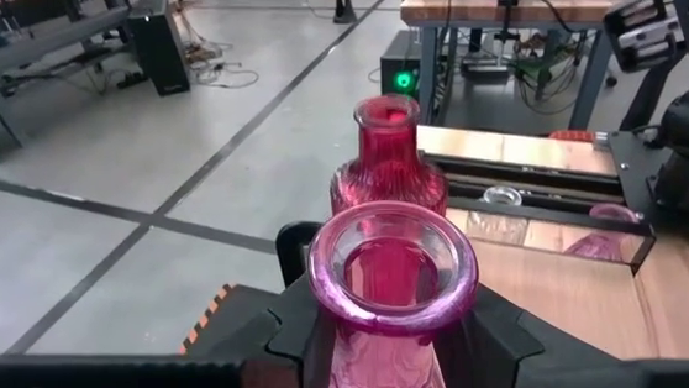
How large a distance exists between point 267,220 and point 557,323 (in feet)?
5.689

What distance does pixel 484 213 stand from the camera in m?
0.347

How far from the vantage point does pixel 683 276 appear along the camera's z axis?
0.416 meters

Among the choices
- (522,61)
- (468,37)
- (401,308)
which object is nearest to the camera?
(401,308)

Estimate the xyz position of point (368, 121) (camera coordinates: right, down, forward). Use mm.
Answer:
(10, -31, 174)

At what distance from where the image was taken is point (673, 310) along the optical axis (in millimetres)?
385

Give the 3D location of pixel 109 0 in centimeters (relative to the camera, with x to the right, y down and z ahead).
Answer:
(-185.3, -152.1, 320.9)

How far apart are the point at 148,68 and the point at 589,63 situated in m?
2.948

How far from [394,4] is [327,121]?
2.841 metres

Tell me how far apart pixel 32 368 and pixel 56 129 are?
345.1 centimetres

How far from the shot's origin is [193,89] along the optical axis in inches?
126.21

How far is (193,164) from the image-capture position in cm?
232.8

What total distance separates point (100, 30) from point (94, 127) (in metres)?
0.856

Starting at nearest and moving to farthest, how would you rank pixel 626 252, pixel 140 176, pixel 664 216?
pixel 626 252 < pixel 664 216 < pixel 140 176

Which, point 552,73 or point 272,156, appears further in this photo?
point 552,73

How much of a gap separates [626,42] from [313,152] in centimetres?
206.3

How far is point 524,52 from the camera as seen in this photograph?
98.49 inches

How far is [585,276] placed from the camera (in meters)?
0.251

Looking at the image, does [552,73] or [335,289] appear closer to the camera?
[335,289]

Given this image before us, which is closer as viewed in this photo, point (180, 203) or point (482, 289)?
point (482, 289)

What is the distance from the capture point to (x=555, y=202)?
19.89 inches

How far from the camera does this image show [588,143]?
0.621m

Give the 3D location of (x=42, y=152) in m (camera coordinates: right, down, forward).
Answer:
(-1.925, -0.262, 2.568)
